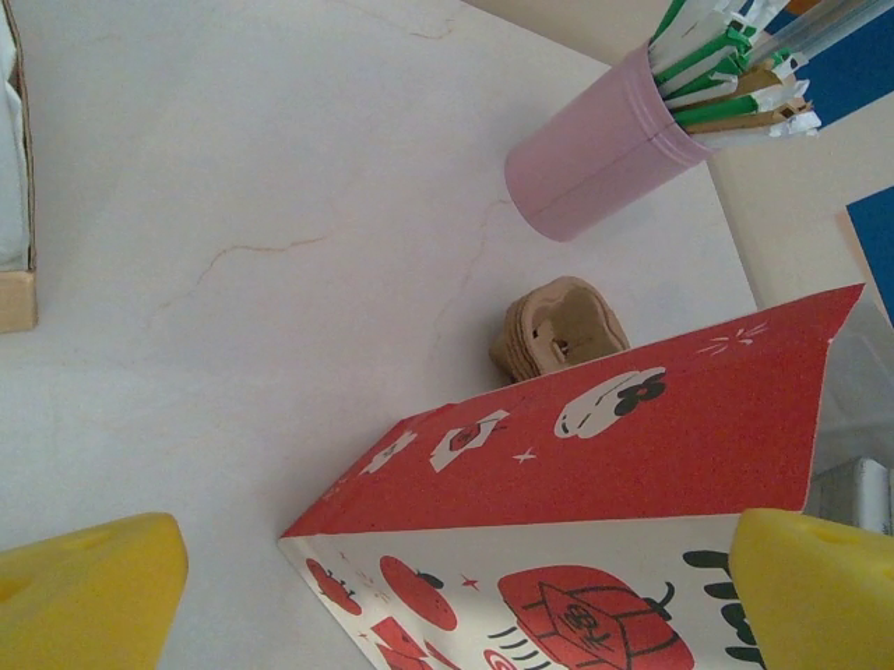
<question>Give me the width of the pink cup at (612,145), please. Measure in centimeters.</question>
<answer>9.7 cm</answer>
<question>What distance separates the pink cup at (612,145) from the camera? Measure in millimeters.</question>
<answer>423 mm</answer>
